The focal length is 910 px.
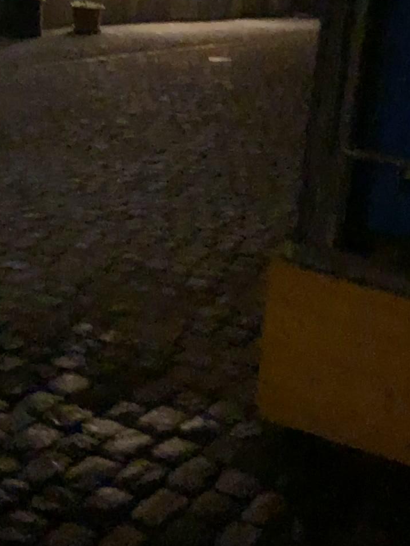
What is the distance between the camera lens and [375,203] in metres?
2.48

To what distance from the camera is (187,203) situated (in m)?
4.96

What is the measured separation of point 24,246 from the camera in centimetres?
426

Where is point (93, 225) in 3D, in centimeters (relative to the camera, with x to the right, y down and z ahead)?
(-57, -24, 459)

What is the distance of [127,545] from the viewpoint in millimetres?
2163

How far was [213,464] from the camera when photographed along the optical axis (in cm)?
252

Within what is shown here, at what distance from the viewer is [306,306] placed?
98.1 inches

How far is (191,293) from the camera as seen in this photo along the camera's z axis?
372cm

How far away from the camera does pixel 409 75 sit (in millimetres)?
2359

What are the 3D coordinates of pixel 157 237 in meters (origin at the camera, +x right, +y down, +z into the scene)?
(-0.23, -0.17, 4.40)

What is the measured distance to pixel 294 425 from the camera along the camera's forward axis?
8.61 ft

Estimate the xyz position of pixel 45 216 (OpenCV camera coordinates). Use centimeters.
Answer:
(-83, -30, 470)
